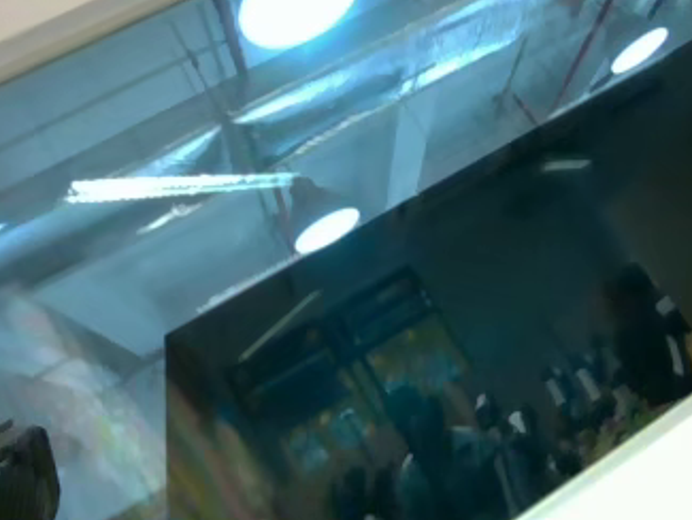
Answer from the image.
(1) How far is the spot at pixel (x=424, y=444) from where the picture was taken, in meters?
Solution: 0.897 m.
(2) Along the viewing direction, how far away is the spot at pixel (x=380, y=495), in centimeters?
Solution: 87.8 cm.
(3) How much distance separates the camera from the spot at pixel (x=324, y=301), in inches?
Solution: 37.6 in.
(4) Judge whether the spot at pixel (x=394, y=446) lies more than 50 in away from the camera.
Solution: Nope.
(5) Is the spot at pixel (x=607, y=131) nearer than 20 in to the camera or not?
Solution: Nope.
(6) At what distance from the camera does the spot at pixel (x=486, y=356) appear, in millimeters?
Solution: 934 mm.
